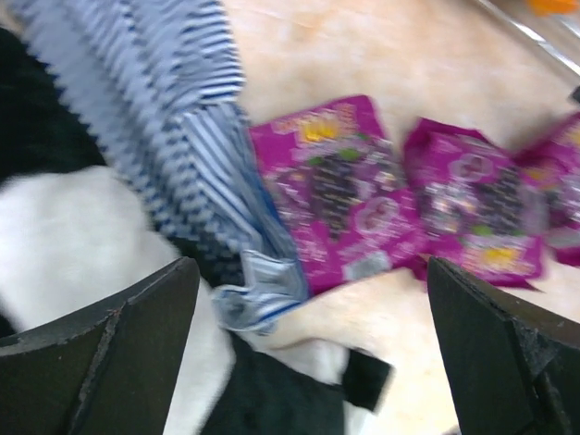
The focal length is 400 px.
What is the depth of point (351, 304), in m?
0.394
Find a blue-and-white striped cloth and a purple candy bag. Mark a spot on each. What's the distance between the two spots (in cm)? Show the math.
Blue-and-white striped cloth: pixel (134, 46), depth ≈ 32.5 cm
Purple candy bag: pixel (330, 171), depth ≈ 35.0 cm
Difference in the image plane ≈ 19.0 cm
Depth difference = 35.0 − 32.5 = 2.5 cm
Total distance = √(difference in the image plane² + depth difference²) = √(19.0² + 2.5²) = 19.2 cm
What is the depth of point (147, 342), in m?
0.102
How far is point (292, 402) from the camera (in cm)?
26.4
